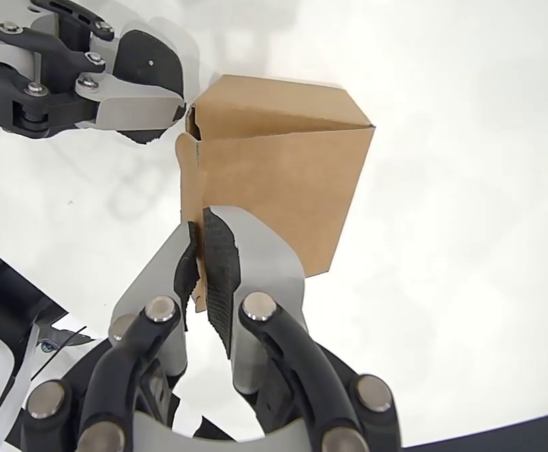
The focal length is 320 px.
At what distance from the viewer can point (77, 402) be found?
0.069 meters

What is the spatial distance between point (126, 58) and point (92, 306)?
284mm

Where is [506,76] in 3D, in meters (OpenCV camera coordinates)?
(0.139, -0.090, 0.205)

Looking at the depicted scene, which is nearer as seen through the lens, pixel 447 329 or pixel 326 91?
pixel 326 91

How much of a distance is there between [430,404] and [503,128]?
315 mm

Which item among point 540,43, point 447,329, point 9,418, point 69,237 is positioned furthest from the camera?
point 9,418

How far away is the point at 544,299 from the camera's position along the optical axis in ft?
0.960

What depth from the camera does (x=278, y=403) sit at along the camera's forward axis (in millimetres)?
78

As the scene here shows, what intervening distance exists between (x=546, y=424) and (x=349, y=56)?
574mm

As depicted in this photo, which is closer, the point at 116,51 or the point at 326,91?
the point at 116,51

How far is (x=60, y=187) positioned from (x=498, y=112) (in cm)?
33.3

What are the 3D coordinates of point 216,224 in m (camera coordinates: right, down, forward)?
(-0.021, 0.000, 0.109)

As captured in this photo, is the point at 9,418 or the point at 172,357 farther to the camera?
the point at 9,418

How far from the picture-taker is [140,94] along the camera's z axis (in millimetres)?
148

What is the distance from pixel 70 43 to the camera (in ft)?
0.487

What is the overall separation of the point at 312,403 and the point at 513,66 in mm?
232

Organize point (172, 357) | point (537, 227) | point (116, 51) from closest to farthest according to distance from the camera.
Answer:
point (172, 357) < point (116, 51) < point (537, 227)

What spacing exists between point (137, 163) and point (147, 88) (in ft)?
0.342

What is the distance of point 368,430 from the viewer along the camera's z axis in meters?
0.068

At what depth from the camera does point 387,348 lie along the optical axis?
338 mm

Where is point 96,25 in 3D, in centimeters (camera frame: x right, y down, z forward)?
(-8.5, -9.6, 14.2)

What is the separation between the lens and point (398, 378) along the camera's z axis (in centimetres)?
36.2

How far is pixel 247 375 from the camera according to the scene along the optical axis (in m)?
0.086
